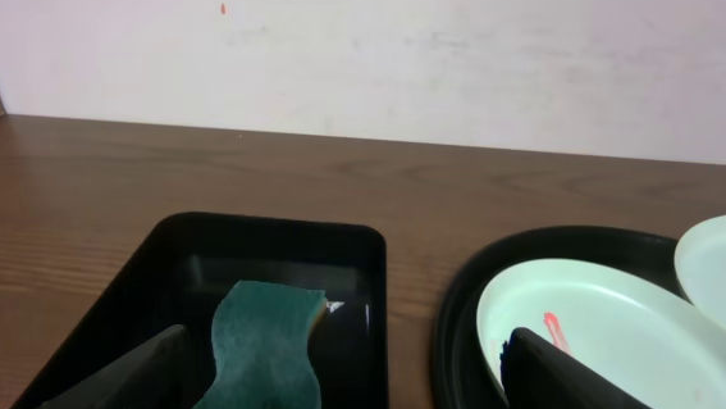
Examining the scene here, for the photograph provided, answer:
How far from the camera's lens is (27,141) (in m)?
0.54

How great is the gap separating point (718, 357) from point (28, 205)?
61.1cm

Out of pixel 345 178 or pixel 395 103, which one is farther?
pixel 395 103

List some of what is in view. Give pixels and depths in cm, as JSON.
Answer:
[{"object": "tray", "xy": [461, 307], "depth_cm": 32.1}]

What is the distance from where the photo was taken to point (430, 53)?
0.54 meters

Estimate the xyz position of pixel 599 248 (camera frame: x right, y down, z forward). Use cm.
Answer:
(21.9, 4.0, 39.0)

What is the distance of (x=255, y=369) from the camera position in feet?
0.79

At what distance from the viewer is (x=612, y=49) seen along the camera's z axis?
21.17 inches

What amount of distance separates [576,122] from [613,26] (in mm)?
127

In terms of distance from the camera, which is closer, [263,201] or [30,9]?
[263,201]

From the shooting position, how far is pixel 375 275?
344 mm

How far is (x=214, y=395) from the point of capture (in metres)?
0.23

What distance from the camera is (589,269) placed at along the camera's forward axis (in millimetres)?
348

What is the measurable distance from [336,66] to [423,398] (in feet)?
1.40

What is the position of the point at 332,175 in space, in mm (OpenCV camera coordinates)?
(-39, -36, 513)

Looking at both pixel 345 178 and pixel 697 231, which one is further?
pixel 345 178

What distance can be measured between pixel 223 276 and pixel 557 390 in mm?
315

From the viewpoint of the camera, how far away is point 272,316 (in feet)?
0.90
